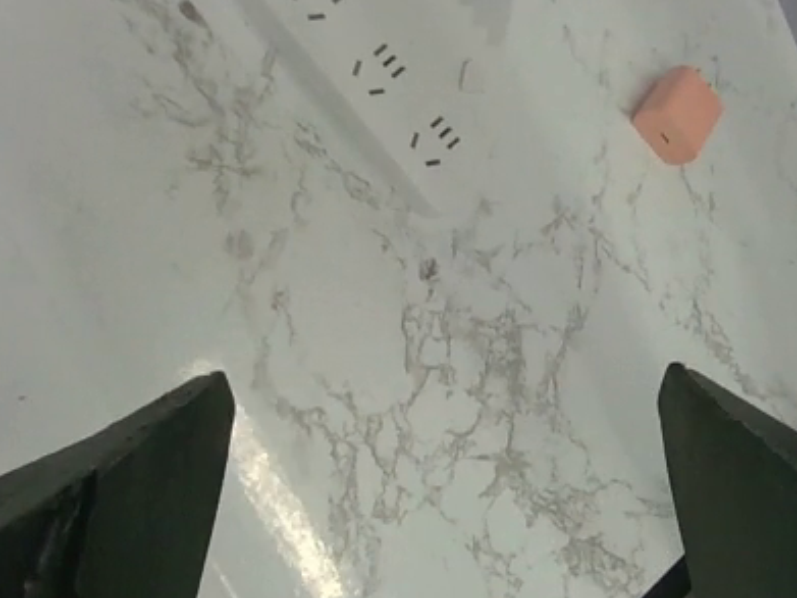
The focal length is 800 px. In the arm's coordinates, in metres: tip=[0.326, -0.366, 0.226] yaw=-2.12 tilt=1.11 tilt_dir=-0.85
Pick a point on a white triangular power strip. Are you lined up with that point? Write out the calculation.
White triangular power strip: at (382, 54)
Where the gripper would land if it went straight down: (186, 404)
Gap right in the picture: about 0.072 m
Gap up in the picture: about 0.158 m
Picture right, in the arm's axes = (cos(yaw), sin(yaw)) = (cos(-2.12), sin(-2.12)) = (-0.522, -0.853)
Picture up, in the arm's axes = (-sin(yaw), cos(yaw)) = (0.853, -0.522)
Move = gap right * picture right + gap up * picture up = 0.072 * (-0.522, -0.853) + 0.158 * (0.853, -0.522) = (0.097, -0.144) m
Target = tip + move = (0.326, -0.366) + (0.097, -0.144) = (0.423, -0.510) m
Length of the move = sqrt(0.097^2 + (-0.144)^2) = 0.174 m
Lined up (within 0.02 m)? 0.174 >= 0.02, so no
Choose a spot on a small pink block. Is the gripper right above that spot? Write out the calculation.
Small pink block: at (679, 115)
Where the gripper would land if it went straight down: (186, 404)
Gap right in the picture: about 0.269 m
Gap up in the picture: about 0.168 m
Picture right, in the arm's axes = (cos(yaw), sin(yaw)) = (cos(-2.12), sin(-2.12)) = (-0.522, -0.853)
Picture up, in the arm's axes = (-sin(yaw), cos(yaw)) = (0.853, -0.522)
Move = gap right * picture right + gap up * picture up = 0.269 * (-0.522, -0.853) + 0.168 * (0.853, -0.522) = (0.003, -0.317) m
Target = tip + move = (0.326, -0.366) + (0.003, -0.317) = (0.329, -0.683) m
Length of the move = sqrt(0.003^2 + (-0.317)^2) = 0.317 m
Lined up (within 0.02 m)? 0.317 >= 0.02, so no
